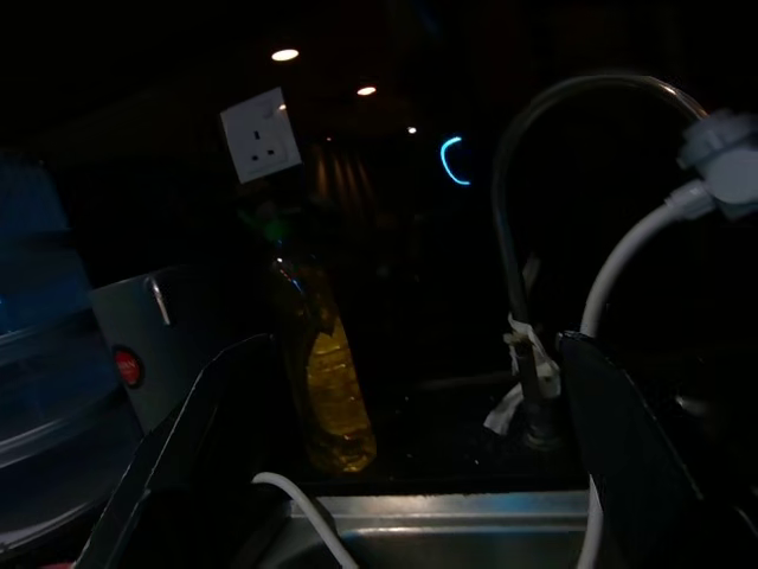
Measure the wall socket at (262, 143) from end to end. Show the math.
Real size ≈ 8.0 cm
Edges: (248, 100), (272, 172)
Size in the image = √((272 - 248)² + (172 - 100)²) = 76 px
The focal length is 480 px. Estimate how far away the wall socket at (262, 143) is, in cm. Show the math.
Depth = focal length · real size / size in the image = 480 · 8.0 / 76 = 50.5 cm
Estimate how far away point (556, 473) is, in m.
0.399
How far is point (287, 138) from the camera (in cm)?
50.5
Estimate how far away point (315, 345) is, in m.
0.474
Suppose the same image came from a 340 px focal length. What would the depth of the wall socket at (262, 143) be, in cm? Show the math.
Depth = focal length · real size / size in the image = 340 · 8.0 / 76 = 35.8 cm
